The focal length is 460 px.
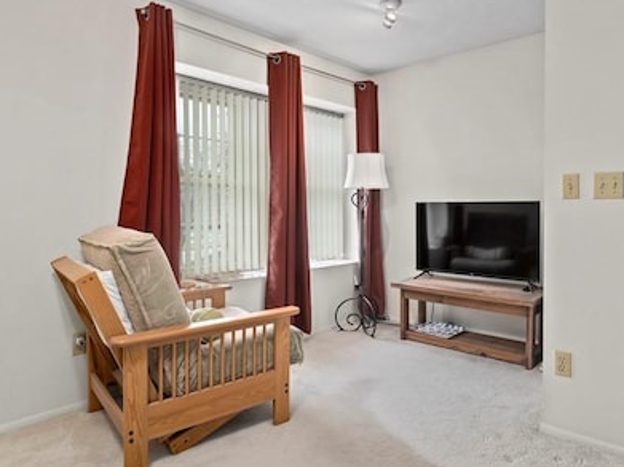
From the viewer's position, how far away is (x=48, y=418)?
245 cm

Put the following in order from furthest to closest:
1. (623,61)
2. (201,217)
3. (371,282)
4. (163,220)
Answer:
(371,282) > (201,217) > (163,220) > (623,61)

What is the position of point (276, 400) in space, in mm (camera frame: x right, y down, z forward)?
(-170, 824, 2308)

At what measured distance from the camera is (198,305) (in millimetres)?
3014

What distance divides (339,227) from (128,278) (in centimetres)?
284

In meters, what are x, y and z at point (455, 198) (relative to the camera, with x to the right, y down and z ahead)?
(1.24, -0.31, 3.89)

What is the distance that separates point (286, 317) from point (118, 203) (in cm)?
121

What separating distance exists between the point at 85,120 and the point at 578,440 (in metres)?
2.95

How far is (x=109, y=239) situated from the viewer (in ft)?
6.62

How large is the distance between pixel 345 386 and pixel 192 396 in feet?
3.53

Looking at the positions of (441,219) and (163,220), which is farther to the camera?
(441,219)

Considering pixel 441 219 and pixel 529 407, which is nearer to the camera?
pixel 529 407

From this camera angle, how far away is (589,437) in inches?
81.9

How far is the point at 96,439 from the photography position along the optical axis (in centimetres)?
223

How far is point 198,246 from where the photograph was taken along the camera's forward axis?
11.0 ft

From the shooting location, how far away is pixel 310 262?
13.3 ft

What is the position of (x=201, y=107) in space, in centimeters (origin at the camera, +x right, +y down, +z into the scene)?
(-80, -93, 335)

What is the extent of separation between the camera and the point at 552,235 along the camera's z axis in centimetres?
217

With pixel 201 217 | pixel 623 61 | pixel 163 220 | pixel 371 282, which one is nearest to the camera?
pixel 623 61

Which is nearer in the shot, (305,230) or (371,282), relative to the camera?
(305,230)

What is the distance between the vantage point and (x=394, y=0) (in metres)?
2.77

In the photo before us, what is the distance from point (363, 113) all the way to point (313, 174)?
2.43 ft

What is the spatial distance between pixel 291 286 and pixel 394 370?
1000 mm
